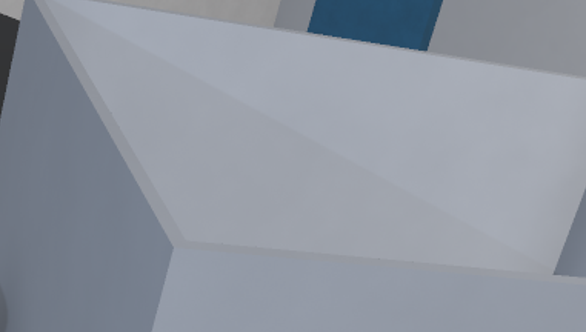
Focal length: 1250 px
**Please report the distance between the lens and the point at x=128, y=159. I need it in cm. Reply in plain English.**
The camera sees the point at x=128, y=159 at a depth of 47.7 cm.

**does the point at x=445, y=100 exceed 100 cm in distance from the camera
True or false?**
False

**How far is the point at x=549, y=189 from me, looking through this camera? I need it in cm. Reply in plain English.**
In this image, the depth of the point at x=549, y=189 is roughly 84.3 cm.

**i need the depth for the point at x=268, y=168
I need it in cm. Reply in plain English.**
In this image, the depth of the point at x=268, y=168 is roughly 76.1 cm.

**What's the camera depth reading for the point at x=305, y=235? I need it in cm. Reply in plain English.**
The point at x=305, y=235 appears at a camera distance of 79.1 cm.

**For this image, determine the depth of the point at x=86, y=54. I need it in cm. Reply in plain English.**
The z-distance from the camera to the point at x=86, y=54 is 68.9 cm.

